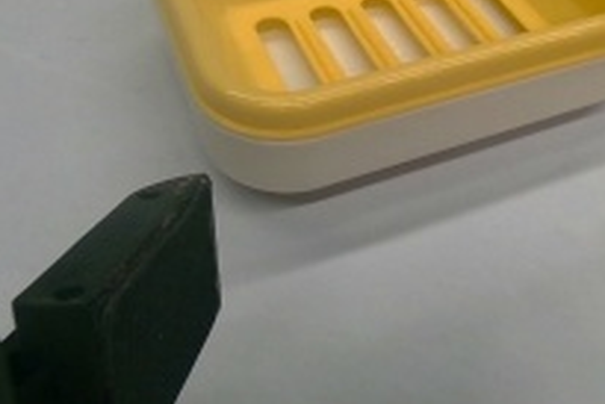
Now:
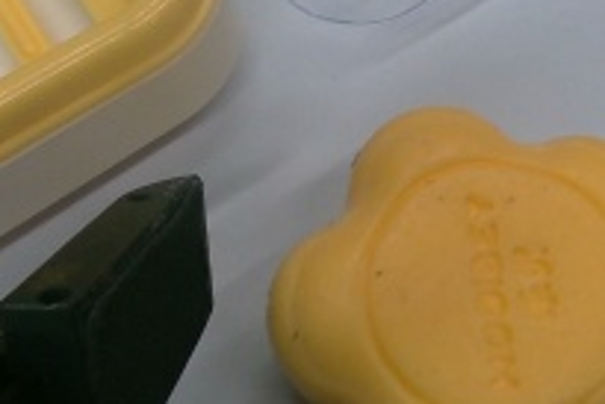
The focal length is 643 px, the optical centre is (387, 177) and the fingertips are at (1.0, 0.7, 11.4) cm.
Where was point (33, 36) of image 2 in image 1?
[488, 35]
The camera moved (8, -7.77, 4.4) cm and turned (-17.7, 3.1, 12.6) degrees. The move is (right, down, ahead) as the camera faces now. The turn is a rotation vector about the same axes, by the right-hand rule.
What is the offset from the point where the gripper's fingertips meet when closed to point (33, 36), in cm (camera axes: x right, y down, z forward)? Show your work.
Same point in image 1: (488, 35)
Lens distortion: small
Without the rotation = (488, 35) rotated by (17.7, -3.1, -12.6) degrees = (402, -212)
Shift in x = 402 - 33 = 369 px
Pixels from centre = 402 - 387 = 15 px
Depth = (focal length · move right - pixels from centre · move ahead) / shift = (643 · 8 - 15 · 4.4) / 369 = (5144 - 66) / 369 = 5078 / 369 = 13.8 cm
Right of the camera = (x - centre x) · depth / focal length = (33 - 387) · 13.8 / 643 = -7.6 cm
Down from the camera = (y - centre y) · depth / focal length = (36 - 177) · 13.8 / 643 = -3.0 cm
From the fingertips = (right, down, depth) - fingertips = (-7.6, -3.0, 13.8) - (1.0, 0.7, 11.4) = (-8.6, -3.7, 2.4) cm
If I closed now, would that point be between the fingertips? no
